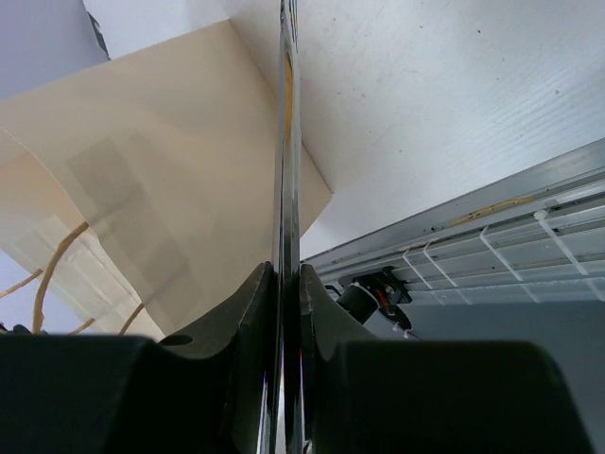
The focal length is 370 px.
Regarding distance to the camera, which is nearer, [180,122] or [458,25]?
[458,25]

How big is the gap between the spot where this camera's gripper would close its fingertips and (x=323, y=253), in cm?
57.8

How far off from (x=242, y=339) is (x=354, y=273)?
24.06 inches

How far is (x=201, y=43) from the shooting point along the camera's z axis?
38.6 cm

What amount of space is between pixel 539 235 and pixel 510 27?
180 mm

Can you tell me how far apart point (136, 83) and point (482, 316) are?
1.546ft

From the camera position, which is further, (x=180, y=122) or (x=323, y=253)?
(x=323, y=253)

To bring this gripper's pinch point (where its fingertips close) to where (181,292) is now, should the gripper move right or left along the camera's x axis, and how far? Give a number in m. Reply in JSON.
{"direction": "left", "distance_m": 0.099}

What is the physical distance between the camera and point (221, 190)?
1.198 feet

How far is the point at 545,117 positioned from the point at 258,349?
25.5 centimetres

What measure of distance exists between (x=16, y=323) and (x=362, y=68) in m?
0.842

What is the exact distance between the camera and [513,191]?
315 mm

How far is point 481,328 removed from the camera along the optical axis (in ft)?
1.617

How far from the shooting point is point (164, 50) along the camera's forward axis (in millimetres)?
352

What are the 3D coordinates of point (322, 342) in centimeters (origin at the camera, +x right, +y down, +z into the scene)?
(0.4, 2.2, 7.4)

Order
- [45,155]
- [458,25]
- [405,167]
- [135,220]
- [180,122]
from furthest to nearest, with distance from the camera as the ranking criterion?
[405,167], [180,122], [135,220], [45,155], [458,25]

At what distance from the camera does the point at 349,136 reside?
0.418 meters

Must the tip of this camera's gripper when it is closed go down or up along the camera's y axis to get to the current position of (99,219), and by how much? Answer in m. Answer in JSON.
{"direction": "up", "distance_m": 0.027}

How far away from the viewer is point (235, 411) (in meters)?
0.067

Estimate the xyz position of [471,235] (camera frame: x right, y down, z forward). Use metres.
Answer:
(0.179, 0.004, 0.392)

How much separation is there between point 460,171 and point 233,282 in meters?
0.233

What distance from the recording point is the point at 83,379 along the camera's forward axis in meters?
0.032

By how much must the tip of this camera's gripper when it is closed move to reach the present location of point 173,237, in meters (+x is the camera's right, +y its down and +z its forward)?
(-0.107, -0.012, 0.174)

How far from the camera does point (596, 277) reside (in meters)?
0.306

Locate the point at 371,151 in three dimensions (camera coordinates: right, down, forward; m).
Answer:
(0.075, -0.089, 0.408)

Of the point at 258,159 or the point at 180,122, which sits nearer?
the point at 180,122

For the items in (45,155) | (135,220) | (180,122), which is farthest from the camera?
(180,122)
